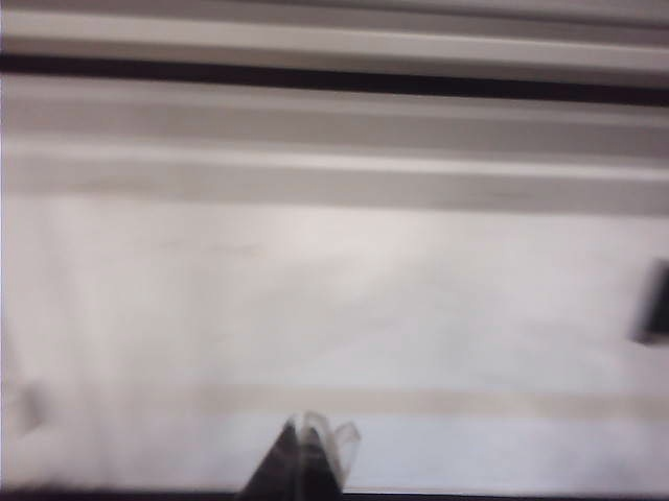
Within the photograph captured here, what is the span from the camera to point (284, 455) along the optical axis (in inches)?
3.40

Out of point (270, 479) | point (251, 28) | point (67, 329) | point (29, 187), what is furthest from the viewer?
point (67, 329)

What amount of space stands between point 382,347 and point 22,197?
0.315 m

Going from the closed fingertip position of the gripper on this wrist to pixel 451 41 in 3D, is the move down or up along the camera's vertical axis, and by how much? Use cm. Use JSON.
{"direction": "up", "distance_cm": 18.1}

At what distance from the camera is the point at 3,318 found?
1.339 feet

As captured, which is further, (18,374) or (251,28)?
(18,374)

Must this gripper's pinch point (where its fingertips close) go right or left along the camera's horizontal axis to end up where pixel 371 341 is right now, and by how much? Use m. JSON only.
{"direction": "right", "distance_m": 0.035}

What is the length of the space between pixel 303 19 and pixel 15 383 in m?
0.405

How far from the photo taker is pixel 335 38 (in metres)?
0.321

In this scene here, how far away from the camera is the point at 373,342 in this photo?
1.396 feet

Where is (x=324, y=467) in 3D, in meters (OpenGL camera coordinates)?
(-0.003, -0.037, -0.083)

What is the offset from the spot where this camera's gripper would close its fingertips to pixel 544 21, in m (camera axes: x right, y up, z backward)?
(0.146, 0.195, -0.229)

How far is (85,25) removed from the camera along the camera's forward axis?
1.027ft

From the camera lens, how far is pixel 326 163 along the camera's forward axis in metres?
0.356

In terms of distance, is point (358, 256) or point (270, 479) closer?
point (270, 479)

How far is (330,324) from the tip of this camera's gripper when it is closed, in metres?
0.324

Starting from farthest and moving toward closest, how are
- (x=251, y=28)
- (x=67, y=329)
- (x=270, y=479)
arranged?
1. (x=67, y=329)
2. (x=251, y=28)
3. (x=270, y=479)

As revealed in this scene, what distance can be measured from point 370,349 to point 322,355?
4.4 cm

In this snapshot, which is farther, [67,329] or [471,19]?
[67,329]

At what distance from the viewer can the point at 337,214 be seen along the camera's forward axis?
376 millimetres

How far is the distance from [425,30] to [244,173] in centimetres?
16.3

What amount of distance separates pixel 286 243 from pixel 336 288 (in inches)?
2.29

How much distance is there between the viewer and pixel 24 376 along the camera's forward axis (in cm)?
43.1

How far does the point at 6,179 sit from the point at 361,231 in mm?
272

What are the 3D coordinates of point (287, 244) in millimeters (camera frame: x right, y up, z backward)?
(-45, 6, -387)

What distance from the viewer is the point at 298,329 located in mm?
418

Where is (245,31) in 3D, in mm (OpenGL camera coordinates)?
(-65, 146, -315)
